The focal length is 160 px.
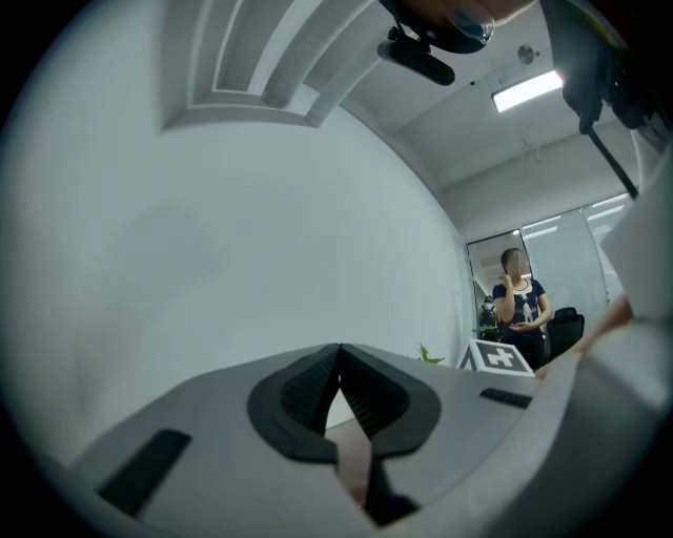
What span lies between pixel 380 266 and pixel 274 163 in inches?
22.60

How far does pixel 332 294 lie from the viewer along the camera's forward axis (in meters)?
0.502

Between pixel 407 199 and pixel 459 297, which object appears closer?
pixel 407 199

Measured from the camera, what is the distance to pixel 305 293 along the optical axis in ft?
1.465

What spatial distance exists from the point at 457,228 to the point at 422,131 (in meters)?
1.547

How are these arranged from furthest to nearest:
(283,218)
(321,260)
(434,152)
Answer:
(434,152) > (321,260) > (283,218)

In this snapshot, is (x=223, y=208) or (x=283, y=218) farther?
(x=283, y=218)

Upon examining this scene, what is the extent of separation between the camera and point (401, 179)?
42.81 inches

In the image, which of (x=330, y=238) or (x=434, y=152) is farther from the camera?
(x=434, y=152)

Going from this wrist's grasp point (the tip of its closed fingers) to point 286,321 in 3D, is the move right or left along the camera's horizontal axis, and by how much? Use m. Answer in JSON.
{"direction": "left", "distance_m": 0.141}

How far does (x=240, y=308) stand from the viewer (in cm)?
33.6

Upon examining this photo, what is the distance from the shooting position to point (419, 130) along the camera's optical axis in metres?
1.540

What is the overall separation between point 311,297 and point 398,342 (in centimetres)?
48.6

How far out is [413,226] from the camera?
1.011 m

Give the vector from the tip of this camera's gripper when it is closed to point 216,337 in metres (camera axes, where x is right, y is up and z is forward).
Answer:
(-0.278, -0.104, 0.178)

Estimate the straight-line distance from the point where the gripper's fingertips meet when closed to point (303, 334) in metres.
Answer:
0.350

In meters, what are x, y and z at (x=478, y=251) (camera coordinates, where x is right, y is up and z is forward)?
(2.348, 0.261, 2.106)

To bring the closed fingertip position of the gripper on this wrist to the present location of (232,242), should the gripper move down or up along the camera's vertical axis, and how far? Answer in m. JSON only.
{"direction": "up", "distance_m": 0.116}

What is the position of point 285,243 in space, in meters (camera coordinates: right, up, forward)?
(-0.147, 0.069, 0.439)

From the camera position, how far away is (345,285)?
1.777 feet

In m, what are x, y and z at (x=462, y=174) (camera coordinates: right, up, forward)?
(1.944, 1.441, 1.880)

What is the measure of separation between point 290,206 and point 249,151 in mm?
238

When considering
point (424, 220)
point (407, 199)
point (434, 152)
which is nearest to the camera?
point (407, 199)

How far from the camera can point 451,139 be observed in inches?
59.90

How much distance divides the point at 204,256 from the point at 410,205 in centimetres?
121.9

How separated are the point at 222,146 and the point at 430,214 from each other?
1593 mm

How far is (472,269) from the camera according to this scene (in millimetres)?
1957
